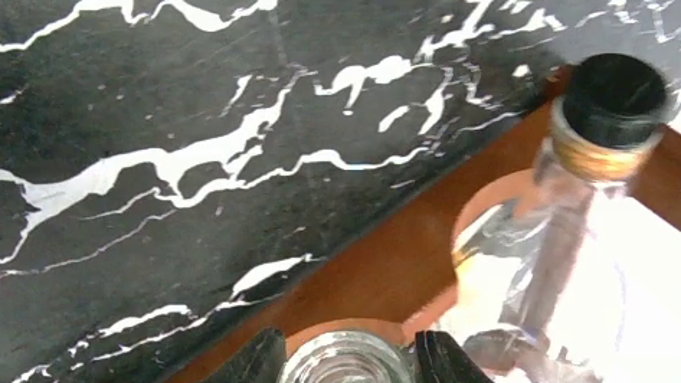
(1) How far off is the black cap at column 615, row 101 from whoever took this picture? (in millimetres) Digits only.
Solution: 167
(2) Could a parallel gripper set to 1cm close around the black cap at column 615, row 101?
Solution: No.
